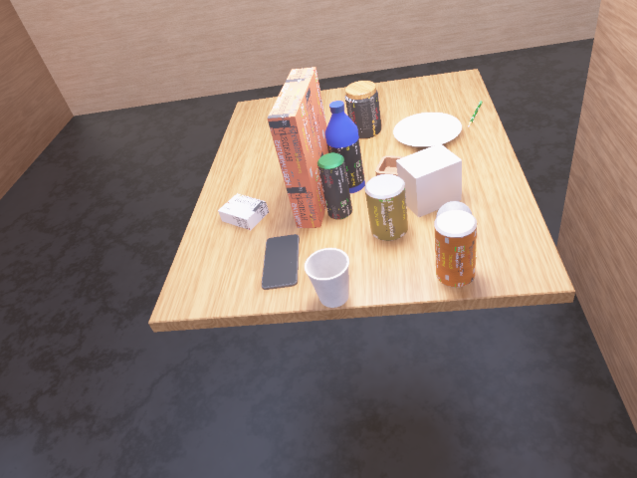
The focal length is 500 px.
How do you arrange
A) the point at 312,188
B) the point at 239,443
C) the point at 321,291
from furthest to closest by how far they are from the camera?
the point at 239,443 → the point at 312,188 → the point at 321,291

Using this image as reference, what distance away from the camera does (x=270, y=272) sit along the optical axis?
3.084ft

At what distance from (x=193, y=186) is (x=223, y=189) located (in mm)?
1597

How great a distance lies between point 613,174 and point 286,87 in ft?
3.134

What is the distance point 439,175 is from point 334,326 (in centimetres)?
99.1

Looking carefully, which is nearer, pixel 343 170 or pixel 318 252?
pixel 318 252

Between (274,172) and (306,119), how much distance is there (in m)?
0.306

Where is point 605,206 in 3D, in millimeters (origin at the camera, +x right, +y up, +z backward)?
(826, 93, -1410)

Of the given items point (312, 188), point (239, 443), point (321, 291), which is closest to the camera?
point (321, 291)

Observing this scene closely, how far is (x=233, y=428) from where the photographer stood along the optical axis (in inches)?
62.34

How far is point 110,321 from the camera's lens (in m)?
2.052

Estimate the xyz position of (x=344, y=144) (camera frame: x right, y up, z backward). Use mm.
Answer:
(54, 193, -1015)

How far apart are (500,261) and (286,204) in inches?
18.71

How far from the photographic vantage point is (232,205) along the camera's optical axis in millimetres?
1089

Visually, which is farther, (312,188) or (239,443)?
(239,443)

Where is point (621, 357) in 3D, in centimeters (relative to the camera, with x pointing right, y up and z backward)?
(86.5, -33.6, -139.7)

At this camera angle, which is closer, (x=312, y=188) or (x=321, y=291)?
(x=321, y=291)

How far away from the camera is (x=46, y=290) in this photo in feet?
7.478

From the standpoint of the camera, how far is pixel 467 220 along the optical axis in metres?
0.779

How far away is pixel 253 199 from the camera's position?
1091 millimetres

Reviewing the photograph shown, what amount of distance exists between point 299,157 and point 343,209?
15.9 centimetres

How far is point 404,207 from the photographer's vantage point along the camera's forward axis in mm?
922

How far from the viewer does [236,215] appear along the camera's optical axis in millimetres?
1058
